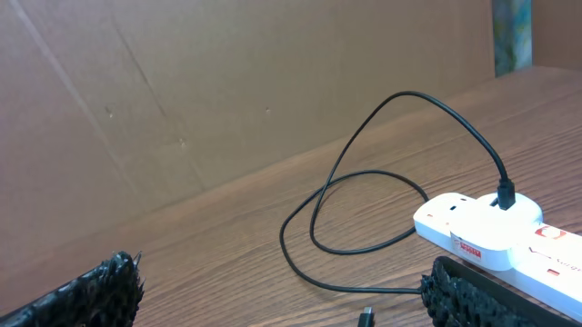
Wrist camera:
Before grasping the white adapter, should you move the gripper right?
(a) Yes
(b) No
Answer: a
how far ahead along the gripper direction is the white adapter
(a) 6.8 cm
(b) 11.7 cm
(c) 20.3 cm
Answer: b
